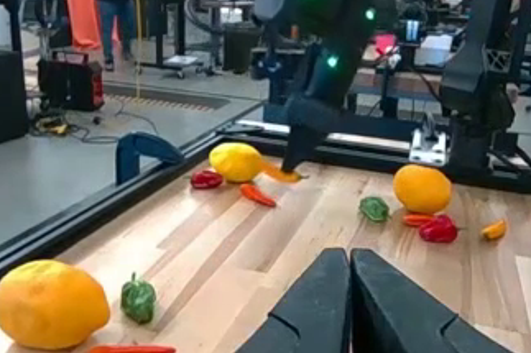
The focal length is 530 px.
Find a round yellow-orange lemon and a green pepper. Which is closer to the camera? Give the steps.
Round yellow-orange lemon: at (50, 307), depth ≈ 33.9 cm
Green pepper: at (138, 291), depth ≈ 39.7 cm
Comparison: 33.9 < 39.7
Closer to the camera: round yellow-orange lemon
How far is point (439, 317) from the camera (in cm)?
7.2
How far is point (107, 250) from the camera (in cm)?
49.1
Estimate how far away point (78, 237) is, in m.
0.506
